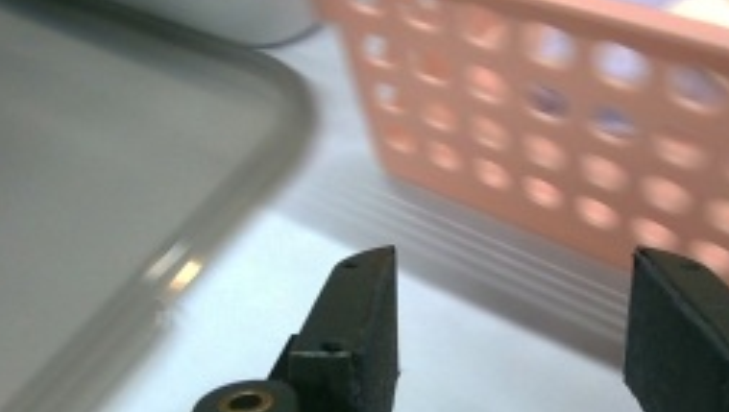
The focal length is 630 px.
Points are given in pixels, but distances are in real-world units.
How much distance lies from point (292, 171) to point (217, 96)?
0.167 ft

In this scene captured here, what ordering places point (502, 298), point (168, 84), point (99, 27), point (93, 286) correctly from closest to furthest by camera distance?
point (502, 298) → point (93, 286) → point (168, 84) → point (99, 27)

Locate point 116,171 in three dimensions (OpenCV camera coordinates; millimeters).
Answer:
(-81, -11, 224)

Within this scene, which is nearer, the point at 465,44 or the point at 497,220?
the point at 465,44

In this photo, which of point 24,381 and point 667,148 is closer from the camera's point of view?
point 667,148

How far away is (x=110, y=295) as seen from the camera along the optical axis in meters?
0.19

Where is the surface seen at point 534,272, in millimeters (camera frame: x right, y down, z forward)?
(47, 18, 169)

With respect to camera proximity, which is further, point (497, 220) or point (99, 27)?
point (99, 27)

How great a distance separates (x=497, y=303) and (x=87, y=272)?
12.1cm

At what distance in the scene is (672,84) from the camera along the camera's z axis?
4.34 inches

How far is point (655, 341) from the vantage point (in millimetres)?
84

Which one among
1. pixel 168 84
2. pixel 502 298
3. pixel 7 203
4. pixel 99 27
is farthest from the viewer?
pixel 99 27

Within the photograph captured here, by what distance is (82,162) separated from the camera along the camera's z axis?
230 millimetres

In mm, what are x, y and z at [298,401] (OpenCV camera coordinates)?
(-8, 23, 74)

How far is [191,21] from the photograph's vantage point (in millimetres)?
262

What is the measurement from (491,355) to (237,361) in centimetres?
6.7

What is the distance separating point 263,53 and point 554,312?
15.1 centimetres

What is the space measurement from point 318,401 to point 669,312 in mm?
48

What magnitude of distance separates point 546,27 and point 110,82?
7.36 inches

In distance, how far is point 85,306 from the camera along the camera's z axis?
0.621ft

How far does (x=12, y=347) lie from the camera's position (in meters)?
0.18

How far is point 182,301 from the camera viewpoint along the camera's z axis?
185mm

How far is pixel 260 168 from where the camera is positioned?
213mm
